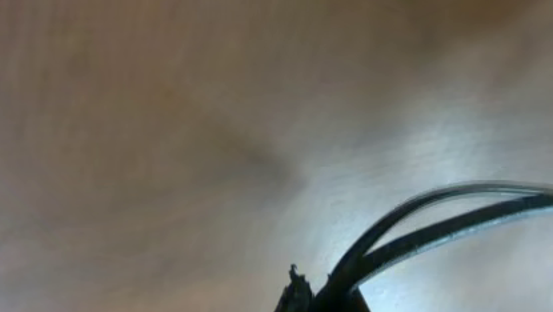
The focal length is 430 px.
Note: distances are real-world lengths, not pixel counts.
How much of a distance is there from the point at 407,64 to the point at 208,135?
9.2 centimetres

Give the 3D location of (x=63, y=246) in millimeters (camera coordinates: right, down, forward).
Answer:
(-77, 33, 169)

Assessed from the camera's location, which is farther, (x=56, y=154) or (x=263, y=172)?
(x=263, y=172)

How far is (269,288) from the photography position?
211mm

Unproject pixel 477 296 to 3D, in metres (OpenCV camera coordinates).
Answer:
(0.135, 0.094, 0.275)

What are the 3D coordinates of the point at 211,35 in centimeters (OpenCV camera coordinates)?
(-2.2, -4.3, 15.6)

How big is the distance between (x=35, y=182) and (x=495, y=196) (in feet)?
0.749

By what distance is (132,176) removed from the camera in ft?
0.549

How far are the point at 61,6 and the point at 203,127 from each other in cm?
5.9

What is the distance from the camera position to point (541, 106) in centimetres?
22.7

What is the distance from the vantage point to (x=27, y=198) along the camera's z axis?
0.159 meters

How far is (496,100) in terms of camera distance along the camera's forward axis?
0.214 meters

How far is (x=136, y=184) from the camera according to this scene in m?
0.169

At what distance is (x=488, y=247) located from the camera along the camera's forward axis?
25.9cm

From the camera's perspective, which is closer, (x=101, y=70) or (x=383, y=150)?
(x=101, y=70)

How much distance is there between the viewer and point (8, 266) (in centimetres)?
16.6

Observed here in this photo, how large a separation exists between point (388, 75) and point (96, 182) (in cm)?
12.4

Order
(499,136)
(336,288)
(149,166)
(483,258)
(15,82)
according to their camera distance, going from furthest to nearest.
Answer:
(483,258)
(499,136)
(149,166)
(15,82)
(336,288)

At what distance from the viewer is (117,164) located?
16.4cm

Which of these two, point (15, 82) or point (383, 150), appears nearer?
point (15, 82)

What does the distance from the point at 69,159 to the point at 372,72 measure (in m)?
0.121

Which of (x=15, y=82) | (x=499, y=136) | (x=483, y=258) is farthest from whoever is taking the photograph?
(x=483, y=258)
